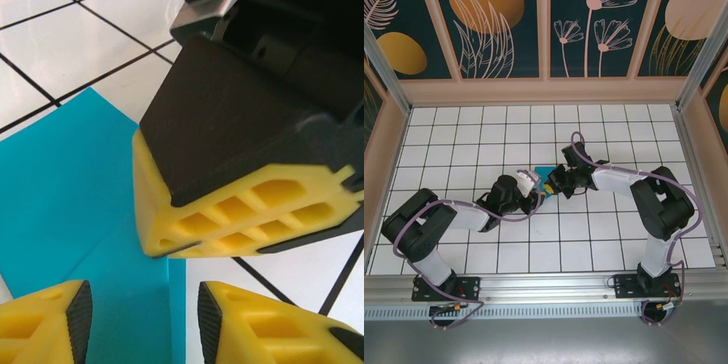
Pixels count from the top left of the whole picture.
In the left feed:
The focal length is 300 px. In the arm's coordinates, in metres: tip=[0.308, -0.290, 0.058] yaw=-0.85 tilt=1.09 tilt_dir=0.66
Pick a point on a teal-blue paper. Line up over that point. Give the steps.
Teal-blue paper: at (59, 198)
Spot straight below the gripper: (133, 322)
Offset right in the image ≈ -0.042 m
Offset up in the image ≈ 0.065 m
Image right, in the arm's axes = (cos(yaw), sin(yaw)) = (cos(-0.85), sin(-0.85)) = (0.660, -0.751)
Image up, in the arm's axes = (-sin(yaw), cos(yaw)) = (0.751, 0.660)
Move = offset right * image right + offset up * image up = -0.042 * (0.660, -0.751) + 0.065 * (0.751, 0.660) = (0.021, 0.074) m
Goal = tip + move = (0.308, -0.290) + (0.021, 0.074) = (0.329, -0.216) m
Distance to move = sqrt(0.021^2 + 0.074^2) = 0.077 m
Lined up to begin with (within 0.02 m)? 0.077 >= 0.02, so no
